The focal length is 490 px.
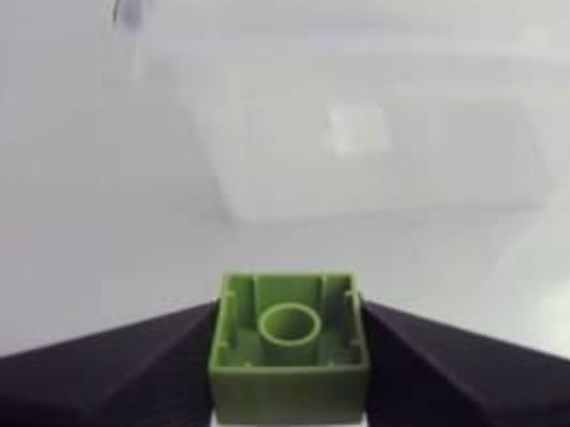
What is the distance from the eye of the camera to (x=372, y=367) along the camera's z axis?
0.301 ft

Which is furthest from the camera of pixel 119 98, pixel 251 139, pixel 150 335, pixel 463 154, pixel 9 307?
pixel 119 98

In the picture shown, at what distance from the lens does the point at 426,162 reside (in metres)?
0.253

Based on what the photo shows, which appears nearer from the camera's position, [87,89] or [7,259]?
[7,259]

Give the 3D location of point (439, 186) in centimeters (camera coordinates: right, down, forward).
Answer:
(9.2, -1.5, 28.2)

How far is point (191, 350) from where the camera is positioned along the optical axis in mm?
82

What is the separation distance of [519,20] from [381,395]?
1.406 ft

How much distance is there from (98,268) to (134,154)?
81 mm

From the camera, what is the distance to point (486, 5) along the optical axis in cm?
40.1

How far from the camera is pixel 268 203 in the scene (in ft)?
0.925

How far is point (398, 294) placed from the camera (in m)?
0.280

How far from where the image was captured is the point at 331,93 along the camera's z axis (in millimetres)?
139

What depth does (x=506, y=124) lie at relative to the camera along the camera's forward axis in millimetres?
209

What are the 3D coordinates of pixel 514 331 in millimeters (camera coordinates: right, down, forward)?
(141, 74, 272)

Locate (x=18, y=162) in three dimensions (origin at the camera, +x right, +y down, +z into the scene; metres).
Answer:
(-0.187, -0.033, 0.305)

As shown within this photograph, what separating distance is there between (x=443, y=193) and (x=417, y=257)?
0.140 ft

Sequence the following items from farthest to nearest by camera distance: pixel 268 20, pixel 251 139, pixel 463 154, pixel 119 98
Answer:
pixel 268 20 > pixel 119 98 > pixel 463 154 > pixel 251 139

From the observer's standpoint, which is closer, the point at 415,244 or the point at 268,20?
the point at 415,244

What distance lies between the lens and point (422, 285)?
28.3cm

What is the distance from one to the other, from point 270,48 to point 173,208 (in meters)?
0.188

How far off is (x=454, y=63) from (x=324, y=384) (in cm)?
9.5

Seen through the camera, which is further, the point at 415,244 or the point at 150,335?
the point at 415,244

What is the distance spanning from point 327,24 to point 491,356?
0.354m
